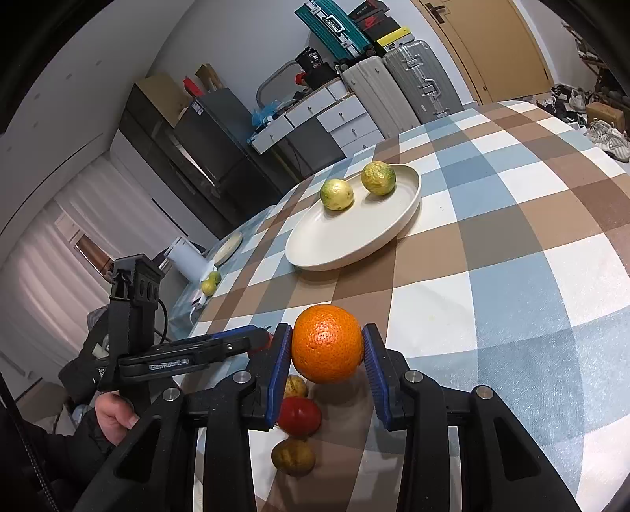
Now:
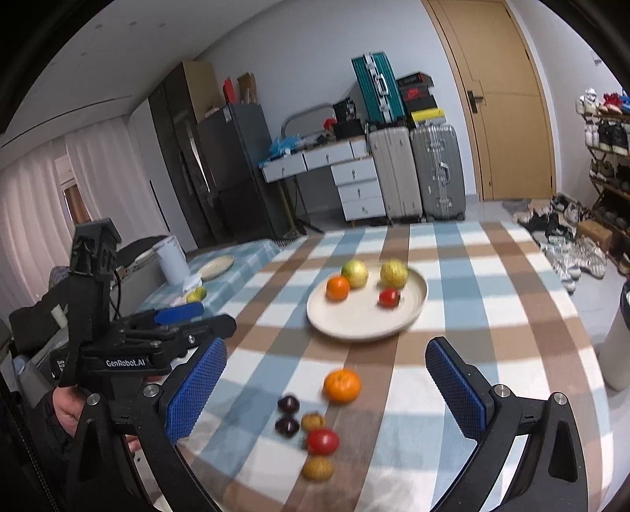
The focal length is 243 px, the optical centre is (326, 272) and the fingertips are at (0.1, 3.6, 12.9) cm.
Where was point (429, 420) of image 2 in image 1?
[456, 356]
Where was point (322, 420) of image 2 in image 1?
[296, 388]
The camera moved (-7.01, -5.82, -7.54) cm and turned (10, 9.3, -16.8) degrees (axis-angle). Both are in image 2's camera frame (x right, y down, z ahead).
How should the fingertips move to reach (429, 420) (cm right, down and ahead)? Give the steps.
Same point in image 1: (456, 356)
Lens distortion: too large to triangulate
Depth ≈ 19.8 cm
Right of the camera ≈ 10.6 cm
Down from the camera ≈ 15.3 cm
From the fingertips = (right, down, depth) - fingertips = (10.6, 15.3, 19.8) - (0.1, 3.6, 12.9) = (10.5, 11.7, 6.9) cm
Is that point where the fingertips would close? no
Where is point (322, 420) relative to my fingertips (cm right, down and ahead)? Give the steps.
Same point in image 1: (296, 388)
Lens distortion: significant, but it mostly cancels in the depth
With the camera's turn undone = (296, 388) rotated by (-10, -9.3, 16.8) degrees = (205, 430)
Shift in x = 205 - 322 = -117 px
Pixels from centre = 205 - 326 = -121 px
Depth = (focal length · move right - pixels from centre · move ahead) / shift = (243 · (-7.01) - (-121) · (-7.54)) / (-117) = (-1703.43 - 912.34) / (-117) = -2615.77 / (-117) = 22.4 cm
Right of the camera ≈ -0.4 cm
Down from the camera ≈ 15.9 cm
From the fingertips = (right, down, depth) - fingertips = (-0.4, 15.9, 22.4) - (0.1, 3.6, 12.9) = (-0.5, 12.3, 9.5) cm
Is that point where the fingertips would close? no
